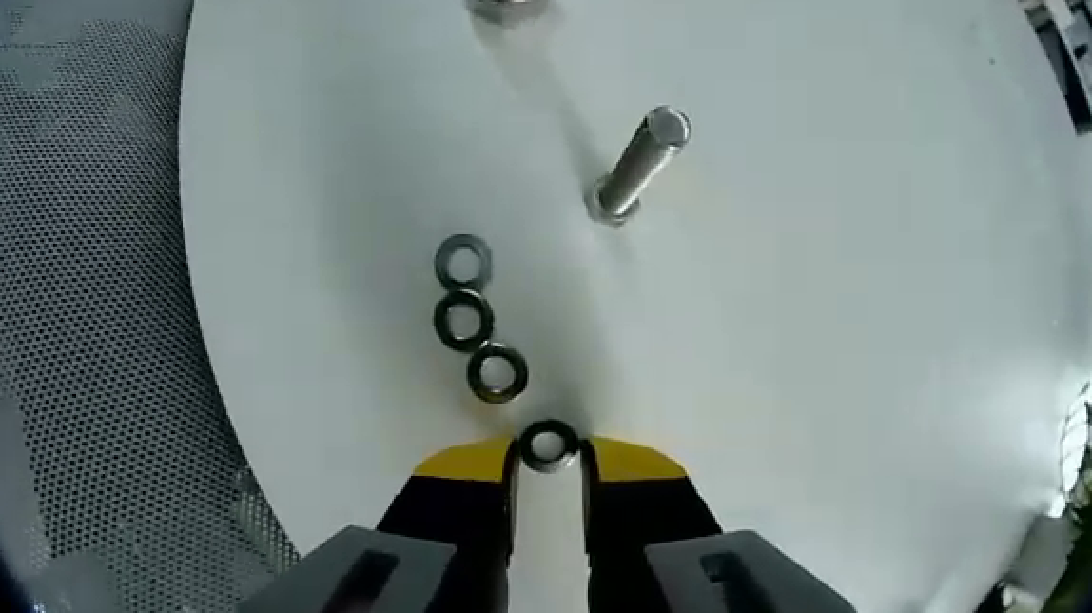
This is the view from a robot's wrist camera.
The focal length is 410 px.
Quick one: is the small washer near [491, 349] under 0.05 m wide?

yes

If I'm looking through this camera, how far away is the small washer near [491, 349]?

12.3 cm

